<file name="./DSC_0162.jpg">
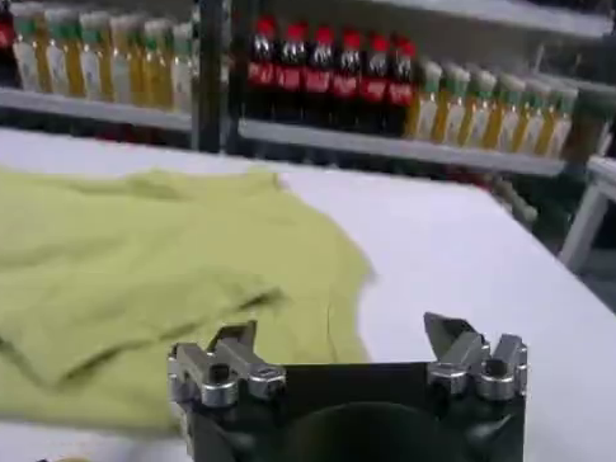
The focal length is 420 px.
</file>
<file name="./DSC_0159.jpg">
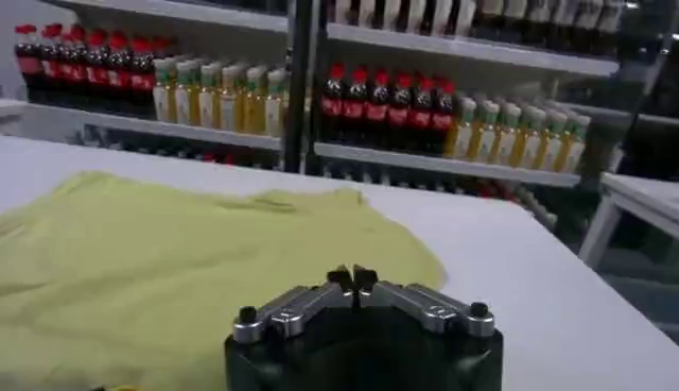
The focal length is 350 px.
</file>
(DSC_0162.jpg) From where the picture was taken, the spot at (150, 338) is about 26.4 cm away.
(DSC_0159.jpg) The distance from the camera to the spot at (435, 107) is 111.1 cm.
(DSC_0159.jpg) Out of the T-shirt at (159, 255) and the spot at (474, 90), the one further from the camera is the spot at (474, 90).
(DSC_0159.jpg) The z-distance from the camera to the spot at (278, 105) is 112.2 cm.
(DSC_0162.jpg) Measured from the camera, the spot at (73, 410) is 21.6 cm away.
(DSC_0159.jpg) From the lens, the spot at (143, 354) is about 25.5 cm away.
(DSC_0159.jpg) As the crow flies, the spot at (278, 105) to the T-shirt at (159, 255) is 83.6 cm.
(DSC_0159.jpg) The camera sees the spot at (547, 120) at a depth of 110.3 cm.
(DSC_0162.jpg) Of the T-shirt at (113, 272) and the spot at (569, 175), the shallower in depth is the T-shirt at (113, 272).
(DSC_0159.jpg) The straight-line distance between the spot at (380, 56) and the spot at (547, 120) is 62.3 cm.
